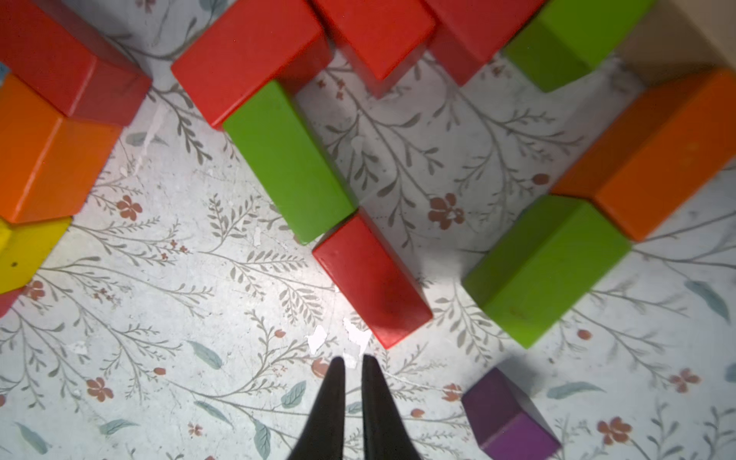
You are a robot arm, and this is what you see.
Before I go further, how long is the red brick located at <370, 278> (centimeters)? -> Approximately 5.7 cm
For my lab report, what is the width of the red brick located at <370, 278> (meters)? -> Approximately 0.028 m
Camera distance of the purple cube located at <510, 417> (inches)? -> Approximately 5.0 in
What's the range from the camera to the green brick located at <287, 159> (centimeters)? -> Approximately 10.9 cm
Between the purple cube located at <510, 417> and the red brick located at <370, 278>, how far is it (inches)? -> Approximately 3.8 in
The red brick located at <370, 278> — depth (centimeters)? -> Approximately 11.8 cm
